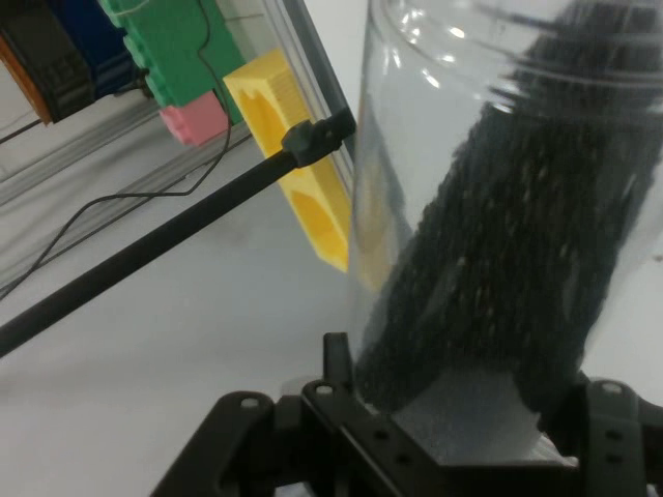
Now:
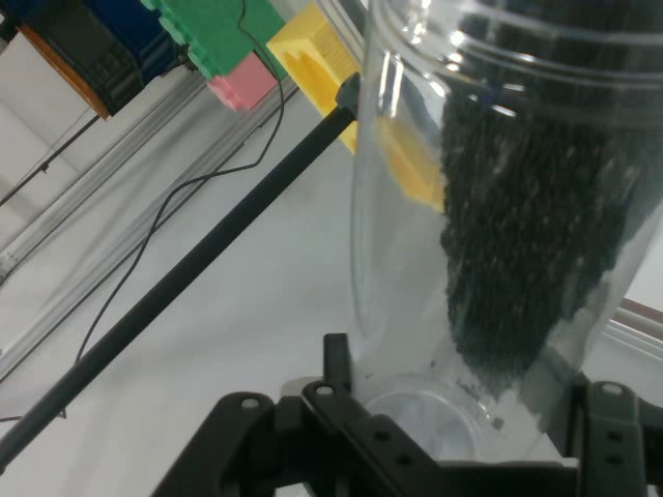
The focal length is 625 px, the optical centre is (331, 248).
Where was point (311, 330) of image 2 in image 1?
[213, 379]
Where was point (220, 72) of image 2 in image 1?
[174, 103]
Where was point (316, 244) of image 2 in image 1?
[237, 291]
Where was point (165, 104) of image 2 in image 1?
[112, 123]
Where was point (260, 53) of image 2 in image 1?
[218, 91]
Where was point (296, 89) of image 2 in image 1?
[249, 135]
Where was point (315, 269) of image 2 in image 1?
[230, 316]
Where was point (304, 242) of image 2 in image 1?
[224, 287]
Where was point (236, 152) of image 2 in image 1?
[175, 184]
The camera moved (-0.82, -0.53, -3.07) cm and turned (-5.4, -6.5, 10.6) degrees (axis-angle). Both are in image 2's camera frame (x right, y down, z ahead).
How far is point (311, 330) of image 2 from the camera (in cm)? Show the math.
Match in image 1: (213, 379)
Lens distortion: small
With the camera's turn undone = (213, 379) rotated by (5.4, 6.5, -10.6) degrees = (306, 330)
Disparity in x = 306 - 311 = -5 px, too small to triangulate
Estimated depth: about 122.5 cm
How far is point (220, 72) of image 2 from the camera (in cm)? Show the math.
Match in image 1: (174, 103)
Lens distortion: small
With the camera's turn undone = (174, 103) rotated by (5.4, 6.5, -10.6) degrees = (215, 69)
Disparity in x = 215 - 220 = -5 px, too small to triangulate
Estimated depth: about 226.9 cm
